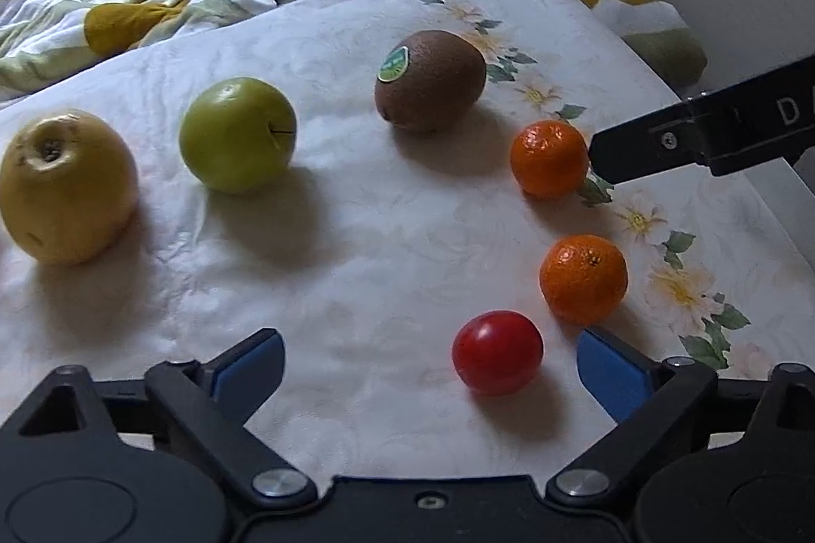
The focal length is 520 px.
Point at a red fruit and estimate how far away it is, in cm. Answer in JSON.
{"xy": [498, 350], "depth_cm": 16.8}
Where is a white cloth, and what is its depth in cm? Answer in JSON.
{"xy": [387, 238], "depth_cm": 21.9}
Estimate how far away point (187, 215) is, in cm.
21.7
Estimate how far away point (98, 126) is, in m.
0.186
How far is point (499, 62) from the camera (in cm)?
30.0
